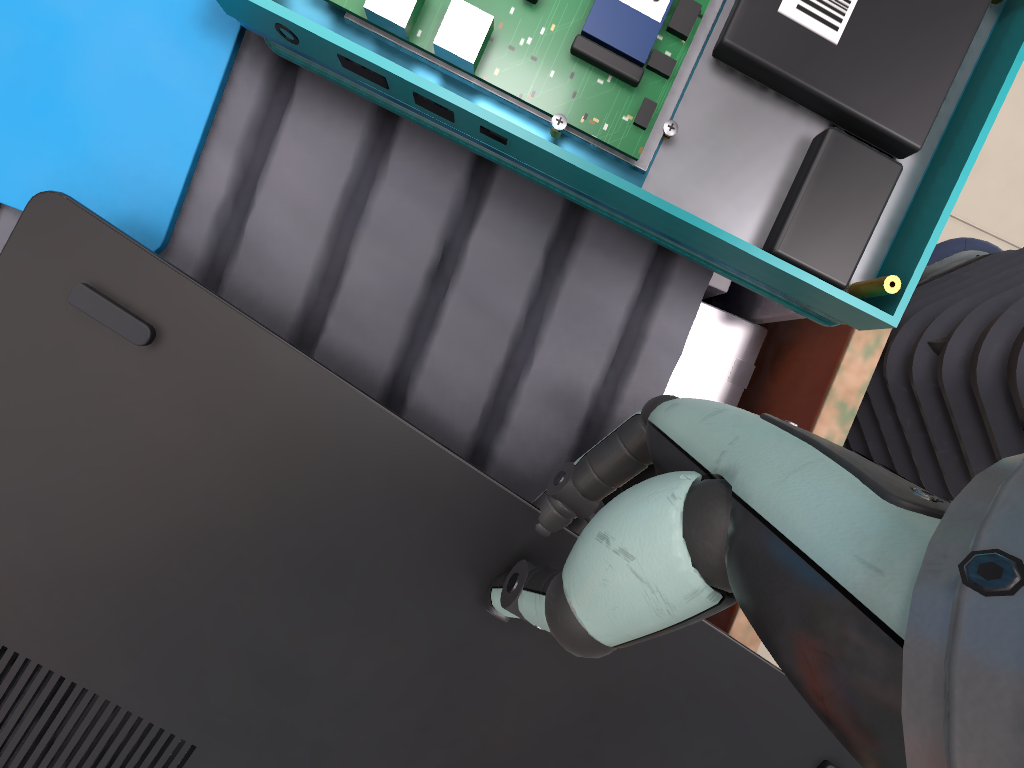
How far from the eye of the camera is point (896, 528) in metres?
0.050

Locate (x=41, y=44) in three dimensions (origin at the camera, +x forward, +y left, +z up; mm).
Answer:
(134, 150, 108)

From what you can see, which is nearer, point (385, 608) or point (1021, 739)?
point (1021, 739)

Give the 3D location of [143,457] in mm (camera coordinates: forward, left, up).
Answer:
(128, 112, -22)

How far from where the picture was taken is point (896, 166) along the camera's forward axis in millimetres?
139

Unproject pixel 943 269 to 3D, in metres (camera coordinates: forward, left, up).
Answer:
(0.710, -0.727, 0.193)

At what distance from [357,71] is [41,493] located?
0.161 m

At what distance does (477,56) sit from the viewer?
4.99 inches

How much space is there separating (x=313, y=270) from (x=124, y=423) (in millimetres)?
73

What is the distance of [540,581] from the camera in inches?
4.16

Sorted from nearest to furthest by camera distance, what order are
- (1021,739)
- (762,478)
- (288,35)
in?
(1021,739)
(762,478)
(288,35)

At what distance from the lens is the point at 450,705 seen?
14.5 cm

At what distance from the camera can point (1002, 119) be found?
0.960 meters

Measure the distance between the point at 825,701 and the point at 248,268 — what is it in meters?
0.177

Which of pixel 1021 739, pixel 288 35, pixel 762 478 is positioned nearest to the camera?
pixel 1021 739

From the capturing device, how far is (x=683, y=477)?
0.078 m

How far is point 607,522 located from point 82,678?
184 millimetres

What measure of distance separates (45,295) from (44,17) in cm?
9.3

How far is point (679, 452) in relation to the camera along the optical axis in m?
0.088

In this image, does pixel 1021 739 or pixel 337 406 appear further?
pixel 337 406

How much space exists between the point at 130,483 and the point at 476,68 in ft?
0.547

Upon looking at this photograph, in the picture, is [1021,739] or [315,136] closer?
[1021,739]

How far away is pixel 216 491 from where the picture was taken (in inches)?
5.15
